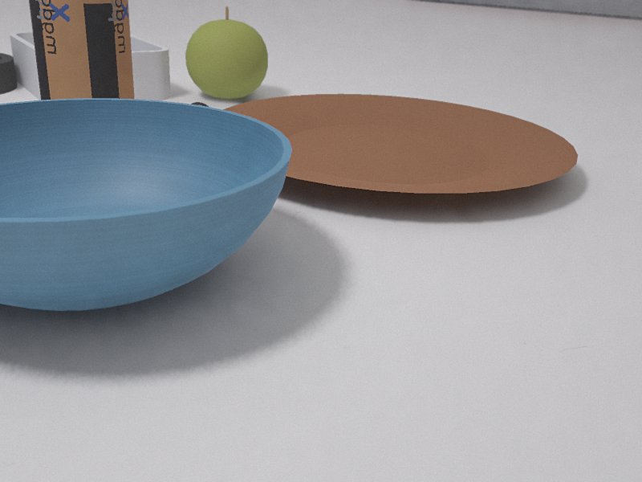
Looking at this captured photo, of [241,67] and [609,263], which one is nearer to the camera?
[609,263]

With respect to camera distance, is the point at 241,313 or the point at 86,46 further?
the point at 86,46

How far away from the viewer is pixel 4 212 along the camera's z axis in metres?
0.281

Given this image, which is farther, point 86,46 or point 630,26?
point 630,26

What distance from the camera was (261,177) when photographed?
0.217 metres

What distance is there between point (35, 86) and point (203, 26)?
0.467 ft

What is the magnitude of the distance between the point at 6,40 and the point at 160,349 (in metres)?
0.735

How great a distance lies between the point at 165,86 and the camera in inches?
21.45

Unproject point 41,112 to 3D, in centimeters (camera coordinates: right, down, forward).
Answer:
(-12.8, -5.9, 30.2)

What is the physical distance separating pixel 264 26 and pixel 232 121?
0.841 metres

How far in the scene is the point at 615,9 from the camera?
5.352ft

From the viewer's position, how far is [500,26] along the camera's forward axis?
128.6 centimetres

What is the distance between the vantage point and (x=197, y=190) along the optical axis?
0.301 m

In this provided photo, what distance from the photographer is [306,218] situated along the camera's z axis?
323mm

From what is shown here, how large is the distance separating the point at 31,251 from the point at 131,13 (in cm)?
110.8

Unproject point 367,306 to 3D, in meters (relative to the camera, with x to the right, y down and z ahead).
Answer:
(0.017, 0.024, 0.246)

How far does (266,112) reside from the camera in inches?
18.49

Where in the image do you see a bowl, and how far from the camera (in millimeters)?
(124,176), 311 millimeters
